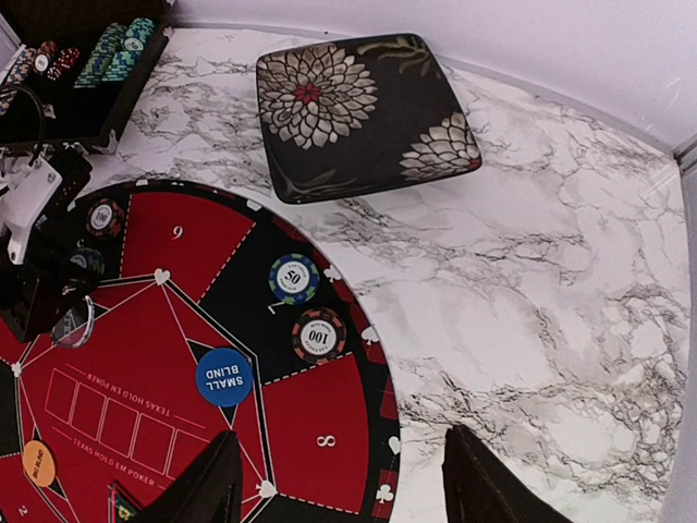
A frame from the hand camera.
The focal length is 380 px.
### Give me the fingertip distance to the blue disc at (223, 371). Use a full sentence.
The distance separating the blue disc at (223, 371) from the fingertips is 8.5 in.

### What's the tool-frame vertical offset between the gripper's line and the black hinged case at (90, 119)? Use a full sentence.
Seen from the wrist camera, the black hinged case at (90, 119) sits off the gripper axis vertically, at 3.1 in up.

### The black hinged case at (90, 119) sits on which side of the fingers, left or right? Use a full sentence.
Relative to my fingers, the black hinged case at (90, 119) is on my left.

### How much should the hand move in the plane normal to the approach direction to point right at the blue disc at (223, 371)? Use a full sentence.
To line the gripper up with the blue disc at (223, 371) in its own frame, it should move 3.7 in left and 4.7 in down.

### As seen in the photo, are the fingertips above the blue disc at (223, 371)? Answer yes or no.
No.

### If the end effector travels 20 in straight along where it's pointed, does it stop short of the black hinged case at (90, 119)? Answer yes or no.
no

